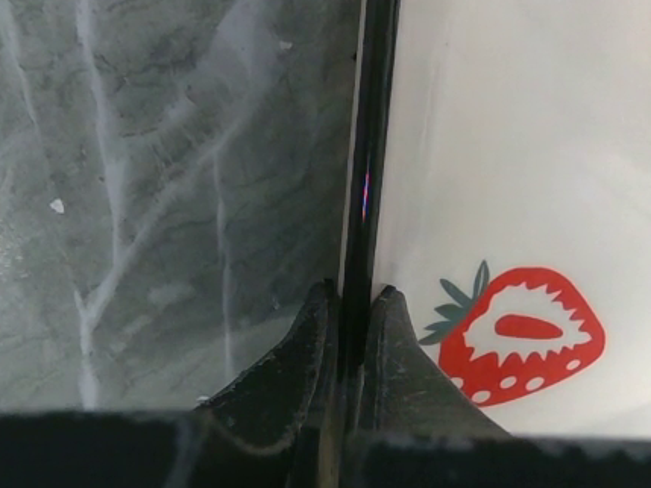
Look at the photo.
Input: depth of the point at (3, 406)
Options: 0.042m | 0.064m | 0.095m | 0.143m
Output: 0.143m
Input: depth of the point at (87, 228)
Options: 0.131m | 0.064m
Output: 0.131m
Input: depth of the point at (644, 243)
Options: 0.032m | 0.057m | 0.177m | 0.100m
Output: 0.177m
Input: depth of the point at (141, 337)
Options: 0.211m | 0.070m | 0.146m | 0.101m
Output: 0.146m
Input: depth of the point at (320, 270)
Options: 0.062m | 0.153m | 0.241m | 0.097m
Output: 0.153m
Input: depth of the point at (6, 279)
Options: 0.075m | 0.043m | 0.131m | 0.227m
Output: 0.131m
